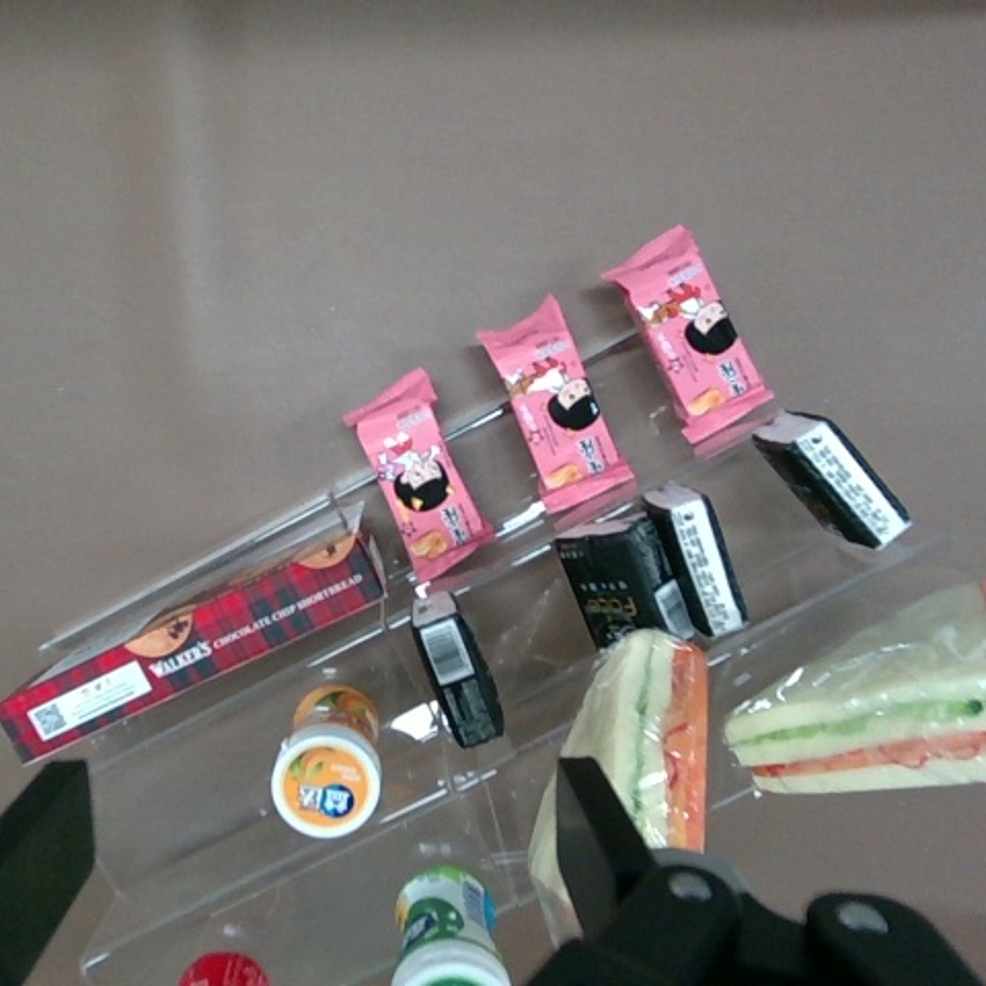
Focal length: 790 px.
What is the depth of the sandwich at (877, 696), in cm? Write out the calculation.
Real size ≈ 7.3 cm
Opposite edges: (873, 627), (883, 787)
Apparent size = √((883 - 873)² + (787 - 627)²) = 160 px
Depth = focal length · real size / apparent size = 790 · 7.3 / 160 = 36.0 cm
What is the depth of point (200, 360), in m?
0.553
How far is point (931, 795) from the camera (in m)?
0.566
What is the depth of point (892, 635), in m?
0.365
